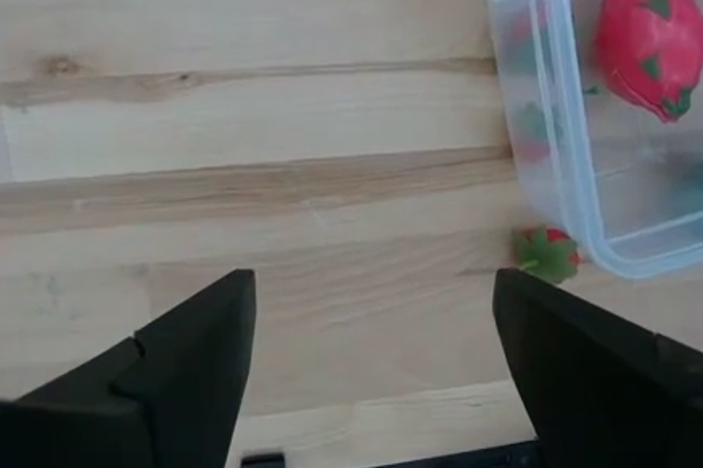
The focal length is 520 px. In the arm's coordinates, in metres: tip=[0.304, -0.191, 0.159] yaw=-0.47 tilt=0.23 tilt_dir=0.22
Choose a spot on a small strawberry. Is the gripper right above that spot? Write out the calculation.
Small strawberry: pixel (547, 258)
Spot straight below the gripper: (297, 178)
Gap right in the picture ≈ 0.127 m
Gap up in the picture ≈ -0.041 m
Picture right, in the arm's axes = (cos(yaw), sin(yaw)) = (cos(-0.47), sin(-0.47)) = (0.892, -0.453)
Picture up, in the arm's axes = (-sin(yaw), cos(yaw)) = (0.453, 0.892)
Move = gap right · picture right + gap up · picture up = 0.127 · (0.892, -0.453) + (-0.041) · (0.453, 0.892) = (0.095, -0.094) m
Goal = tip + move = (0.304, -0.191) + (0.095, -0.094) = (0.399, -0.285) m
Distance to move = √(0.095² + (-0.094)²) = 0.134 m
Lined up (within 0.02 m)? 0.134 ≥ 0.02, so no
